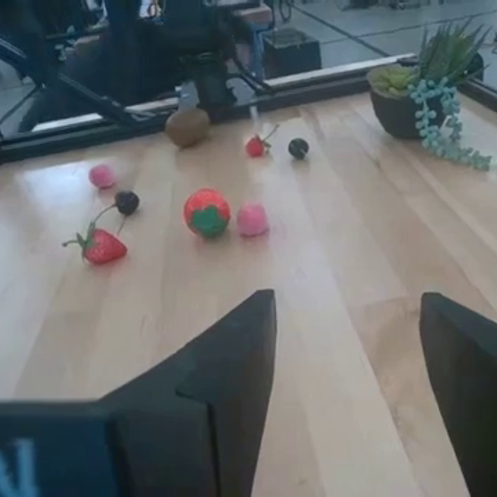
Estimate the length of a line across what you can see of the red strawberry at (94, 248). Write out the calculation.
Actual span ≈ 3.0 cm
Edge pixels: (87, 259), (107, 231)
Apparent span = √((107 - 87)² + (259 - 231)²) = 34 px
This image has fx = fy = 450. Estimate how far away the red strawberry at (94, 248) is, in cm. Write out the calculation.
Distance from the camera = focal length × actual span / apparent span = 450 × 3.0 / 34 = 39.7 cm
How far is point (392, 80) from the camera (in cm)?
51.6
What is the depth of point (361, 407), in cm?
24.8
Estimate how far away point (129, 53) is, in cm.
67.3
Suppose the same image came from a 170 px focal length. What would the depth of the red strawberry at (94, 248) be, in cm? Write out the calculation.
Distance from the camera = focal length × actual span / apparent span = 170 × 3.0 / 34 = 15.0 cm
